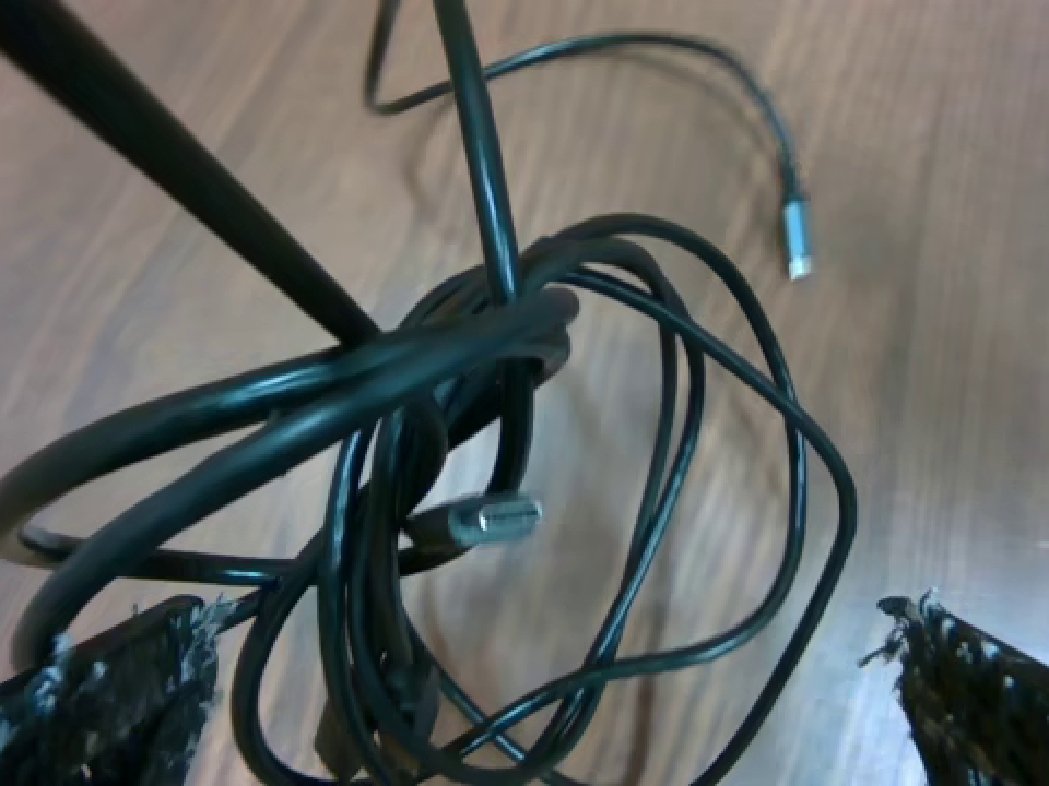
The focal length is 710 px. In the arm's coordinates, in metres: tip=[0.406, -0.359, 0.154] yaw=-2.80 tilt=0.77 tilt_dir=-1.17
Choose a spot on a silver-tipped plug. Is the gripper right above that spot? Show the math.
Silver-tipped plug: at (796, 215)
Going straight down, the gripper lands at: (587, 629)
Offset right in the image ~ 0.083 m
Offset up in the image ~ 0.158 m
Image right, in the arm's axes = (cos(yaw), sin(yaw)) = (cos(-2.80), sin(-2.80)) = (-0.942, -0.335)
Image up, in the arm's axes = (-sin(yaw), cos(yaw)) = (0.335, -0.942)
Move = offset right * image right + offset up * image up = 0.083 * (-0.942, -0.335) + 0.158 * (0.335, -0.942) = (-0.025, -0.177) m
New position = tip + move = (0.406, -0.359) + (-0.025, -0.177) = (0.381, -0.536) m
Length of the move = sqrt((-0.025)**2 + (-0.177)**2) = 0.179 m
Lined up (within 0.02 m)? 0.179 >= 0.02, so no
